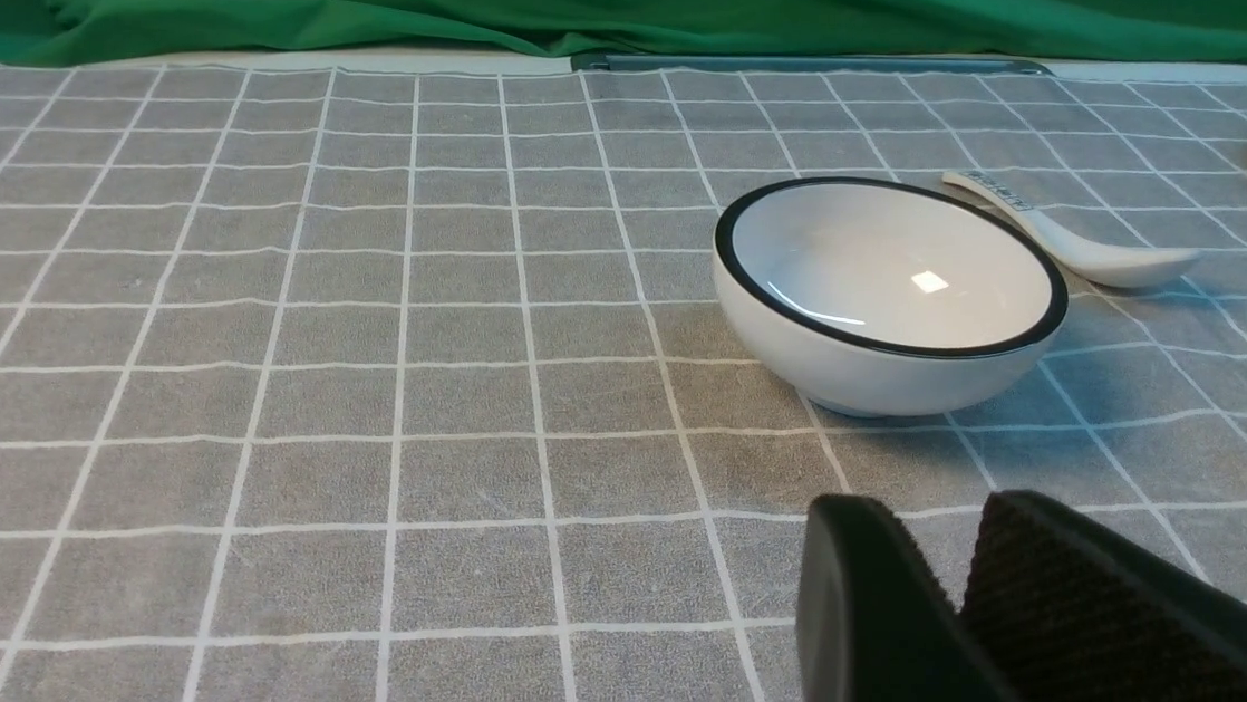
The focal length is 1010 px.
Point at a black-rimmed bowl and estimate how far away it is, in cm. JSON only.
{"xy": [886, 300], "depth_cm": 36.4}
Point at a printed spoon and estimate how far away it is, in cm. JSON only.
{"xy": [1100, 260], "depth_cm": 42.3}
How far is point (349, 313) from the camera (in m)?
0.394
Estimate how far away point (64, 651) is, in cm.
26.6
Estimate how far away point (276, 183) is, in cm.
47.9
